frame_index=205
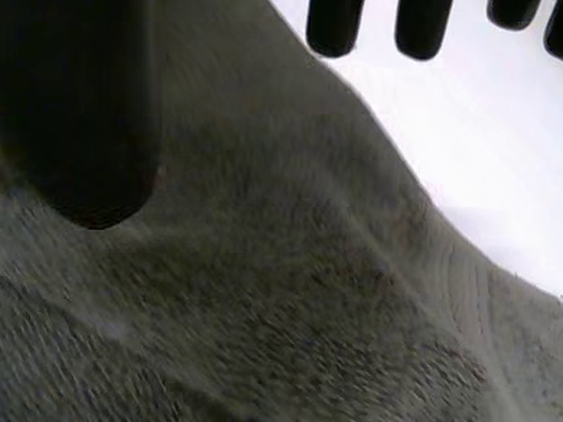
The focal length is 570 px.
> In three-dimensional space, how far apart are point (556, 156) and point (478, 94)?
around 74 millimeters
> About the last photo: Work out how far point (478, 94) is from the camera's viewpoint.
around 401 millimeters
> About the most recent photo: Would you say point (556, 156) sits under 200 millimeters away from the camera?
no
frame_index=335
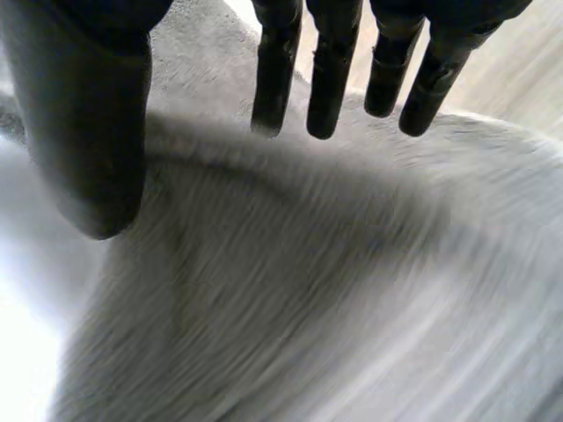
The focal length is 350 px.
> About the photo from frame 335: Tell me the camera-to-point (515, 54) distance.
around 558 millimeters
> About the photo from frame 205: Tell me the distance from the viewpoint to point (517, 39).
around 505 millimeters
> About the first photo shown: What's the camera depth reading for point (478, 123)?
around 377 millimeters
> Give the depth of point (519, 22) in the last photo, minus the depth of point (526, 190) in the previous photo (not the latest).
207 millimeters
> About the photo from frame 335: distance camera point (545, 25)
around 537 millimeters
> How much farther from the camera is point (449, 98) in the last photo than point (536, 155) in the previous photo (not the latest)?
231 millimeters
